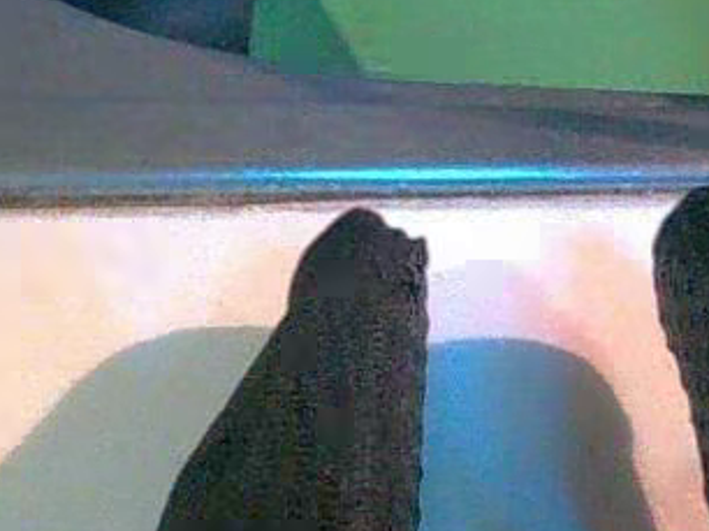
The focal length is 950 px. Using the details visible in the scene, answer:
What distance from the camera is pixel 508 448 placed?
4.34 inches

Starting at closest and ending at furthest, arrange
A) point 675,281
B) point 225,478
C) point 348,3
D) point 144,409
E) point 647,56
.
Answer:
point 225,478 < point 675,281 < point 144,409 < point 647,56 < point 348,3

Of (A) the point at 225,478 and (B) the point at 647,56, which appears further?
(B) the point at 647,56

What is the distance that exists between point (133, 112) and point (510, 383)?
0.230 feet

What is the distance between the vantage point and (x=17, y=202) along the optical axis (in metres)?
0.129

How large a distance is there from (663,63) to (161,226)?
0.528ft

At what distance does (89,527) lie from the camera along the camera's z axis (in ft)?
0.335

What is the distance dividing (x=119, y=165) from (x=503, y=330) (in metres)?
0.058

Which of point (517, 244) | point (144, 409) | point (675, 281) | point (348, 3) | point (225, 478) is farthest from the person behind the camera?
point (348, 3)

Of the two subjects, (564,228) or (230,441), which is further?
(564,228)

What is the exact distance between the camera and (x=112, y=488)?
10.5 cm

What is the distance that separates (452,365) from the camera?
0.118 meters

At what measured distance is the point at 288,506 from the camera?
0.215 feet

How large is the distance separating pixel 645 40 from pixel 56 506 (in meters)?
0.198

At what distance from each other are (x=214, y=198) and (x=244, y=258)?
1.2 cm

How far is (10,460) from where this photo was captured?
106mm

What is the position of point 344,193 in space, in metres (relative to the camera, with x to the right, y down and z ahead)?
(-0.002, -0.010, 0.135)

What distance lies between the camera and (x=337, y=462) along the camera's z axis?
68 mm

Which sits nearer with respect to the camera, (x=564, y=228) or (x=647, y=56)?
(x=564, y=228)

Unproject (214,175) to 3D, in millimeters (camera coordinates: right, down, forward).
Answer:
(-20, -13, 134)

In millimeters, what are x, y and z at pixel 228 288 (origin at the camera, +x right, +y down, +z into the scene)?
(-16, 3, 123)

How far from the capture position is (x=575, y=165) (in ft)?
0.464
